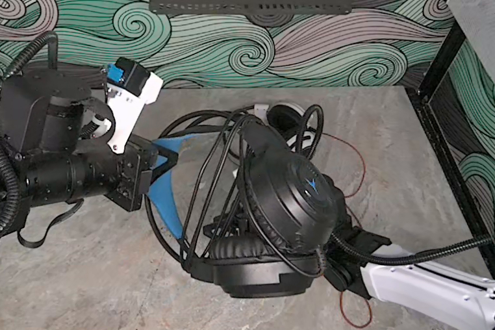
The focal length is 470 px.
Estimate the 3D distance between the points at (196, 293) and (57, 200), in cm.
53.3
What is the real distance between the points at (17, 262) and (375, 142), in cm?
85.6
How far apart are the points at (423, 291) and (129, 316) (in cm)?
52.2
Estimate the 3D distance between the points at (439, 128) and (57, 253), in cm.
100.6
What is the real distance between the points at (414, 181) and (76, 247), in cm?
75.8
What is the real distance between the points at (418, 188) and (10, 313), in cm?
89.3
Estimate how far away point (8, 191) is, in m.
0.372
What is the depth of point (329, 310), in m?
0.878
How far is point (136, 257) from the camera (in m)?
0.943
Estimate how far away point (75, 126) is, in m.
0.406
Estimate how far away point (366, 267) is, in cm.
60.5
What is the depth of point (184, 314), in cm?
87.2
